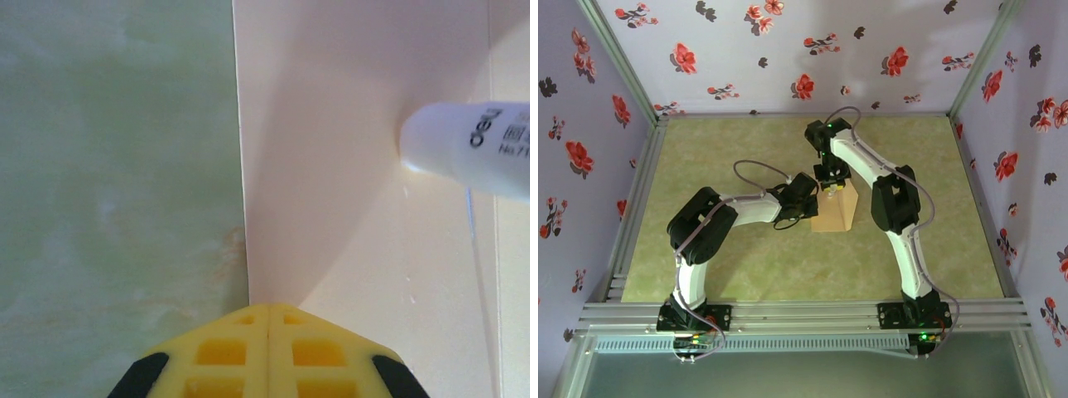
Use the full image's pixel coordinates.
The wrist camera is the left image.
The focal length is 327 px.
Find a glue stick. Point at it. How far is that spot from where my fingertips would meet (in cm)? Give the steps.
Where the fingertips would meet: pixel (268, 300), depth ~ 9.5 cm
Glue stick: pixel (472, 148), depth ~ 8.7 cm
Ahead = object depth - fingertip depth = 8.7 - 9.5 = -0.8 cm
Right of the fingertips ~ 5.5 cm
Down from the fingertips ~ -4.3 cm
Straight-line distance = sqrt(ahead**2 + right**2 + down**2) = sqrt((-0.8)**2 + 5.5**2 + (-4.3)**2) = 7.0 cm
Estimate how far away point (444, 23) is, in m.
0.120
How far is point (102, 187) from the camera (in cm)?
7.8
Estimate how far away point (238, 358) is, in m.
0.073
